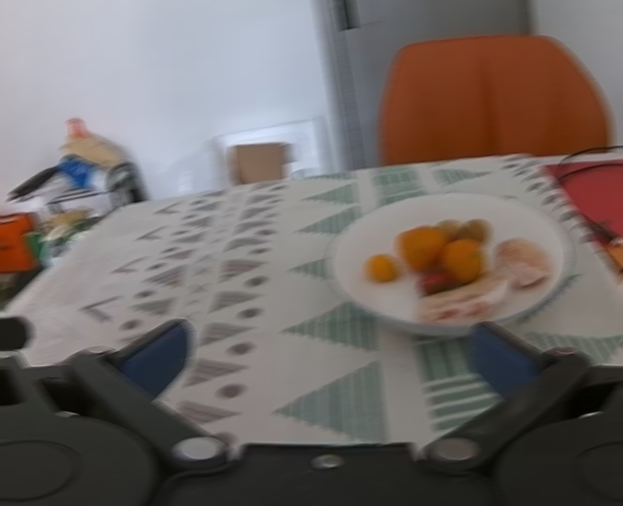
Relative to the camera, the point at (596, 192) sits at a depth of 0.457 m.
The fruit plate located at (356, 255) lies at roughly 0.390 m from the camera.
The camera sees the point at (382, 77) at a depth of 1.638 m.
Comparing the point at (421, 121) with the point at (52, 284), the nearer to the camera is the point at (52, 284).
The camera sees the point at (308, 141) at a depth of 1.795 m.
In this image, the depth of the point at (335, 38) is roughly 1.577 m.
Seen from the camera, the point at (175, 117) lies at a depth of 1.825 m.
